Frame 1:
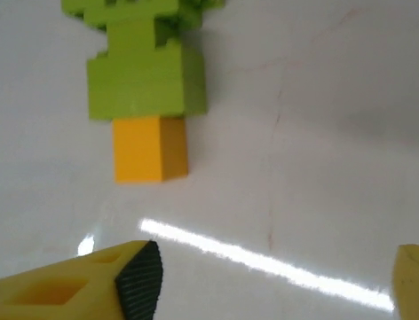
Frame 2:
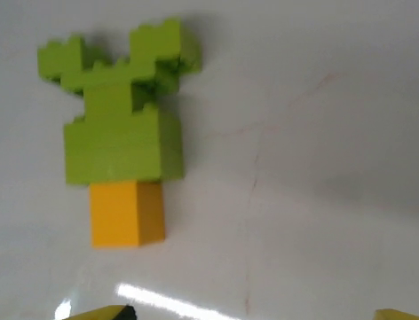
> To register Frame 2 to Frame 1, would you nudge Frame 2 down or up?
Up.
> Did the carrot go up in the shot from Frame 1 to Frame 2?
No.
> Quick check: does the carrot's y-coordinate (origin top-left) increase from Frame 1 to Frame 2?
Yes.
